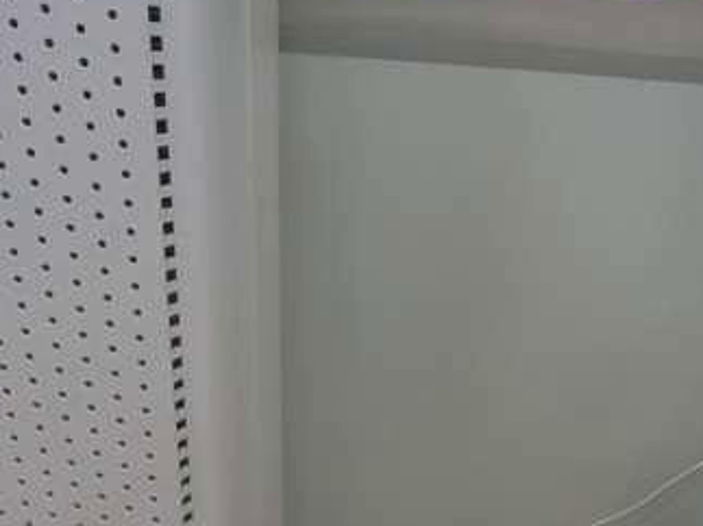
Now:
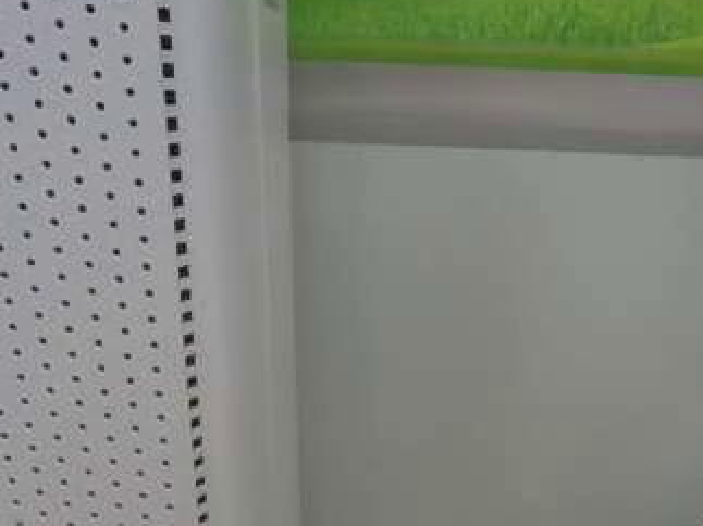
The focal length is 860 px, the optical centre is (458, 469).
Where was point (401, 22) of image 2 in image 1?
out of view
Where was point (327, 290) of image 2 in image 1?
[313, 213]
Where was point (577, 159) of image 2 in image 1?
[577, 82]
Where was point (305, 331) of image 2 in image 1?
[290, 256]
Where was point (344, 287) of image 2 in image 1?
[331, 211]
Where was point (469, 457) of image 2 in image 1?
[455, 393]
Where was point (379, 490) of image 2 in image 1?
[363, 425]
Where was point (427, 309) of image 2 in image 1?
[417, 237]
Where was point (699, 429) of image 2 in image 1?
[691, 370]
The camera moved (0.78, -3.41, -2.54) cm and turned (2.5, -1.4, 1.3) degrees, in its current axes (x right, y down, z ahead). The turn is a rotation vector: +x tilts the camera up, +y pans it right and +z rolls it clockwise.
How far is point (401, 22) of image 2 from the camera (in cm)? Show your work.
In image 1: out of view, so can't triangulate
Depth: about 92.9 cm
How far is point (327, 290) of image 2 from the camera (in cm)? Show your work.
In image 1: (313, 213)
Lens distortion: small
Corrected for the turn = (313, 213) rotated by (-2.5, 1.4, -1.3) degrees = (331, 257)
Parallax in y = 257 - 290 = -33 px
Pixels from centre = 257 - 469 = -212 px
Depth = (focal length * move down - pixels from centre * move ahead) / parallax = (860 * (-3.41) - (-212) * (-2.54)) / (-33) = (-2932.6 - 538.48) / (-33) = -3471.08 / (-33) = 105.2 cm
